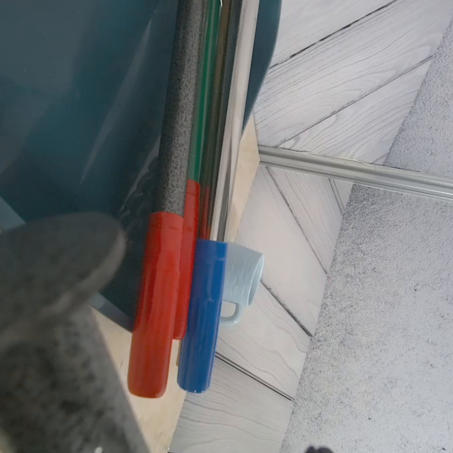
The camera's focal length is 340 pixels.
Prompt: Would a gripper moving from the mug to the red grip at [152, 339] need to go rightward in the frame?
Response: no

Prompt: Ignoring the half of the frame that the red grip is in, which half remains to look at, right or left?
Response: right

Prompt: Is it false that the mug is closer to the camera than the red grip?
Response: yes

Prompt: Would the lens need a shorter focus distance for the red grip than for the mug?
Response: yes

